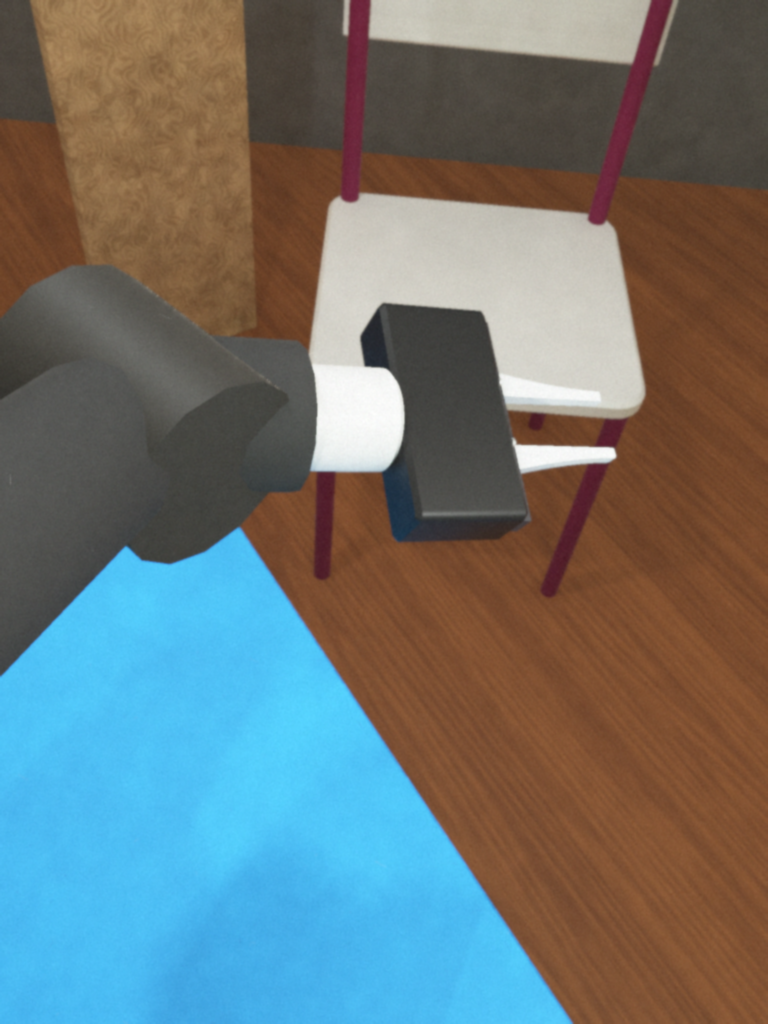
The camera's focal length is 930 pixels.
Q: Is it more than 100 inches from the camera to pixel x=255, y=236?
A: No
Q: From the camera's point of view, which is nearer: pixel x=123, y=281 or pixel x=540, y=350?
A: pixel x=123, y=281
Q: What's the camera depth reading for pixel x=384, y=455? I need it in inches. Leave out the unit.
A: 17.0
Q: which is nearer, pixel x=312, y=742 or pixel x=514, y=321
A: pixel x=312, y=742
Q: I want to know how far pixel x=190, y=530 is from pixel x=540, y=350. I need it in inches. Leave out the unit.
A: 35.8
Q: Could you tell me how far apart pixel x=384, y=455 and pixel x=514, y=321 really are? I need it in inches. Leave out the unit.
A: 34.6
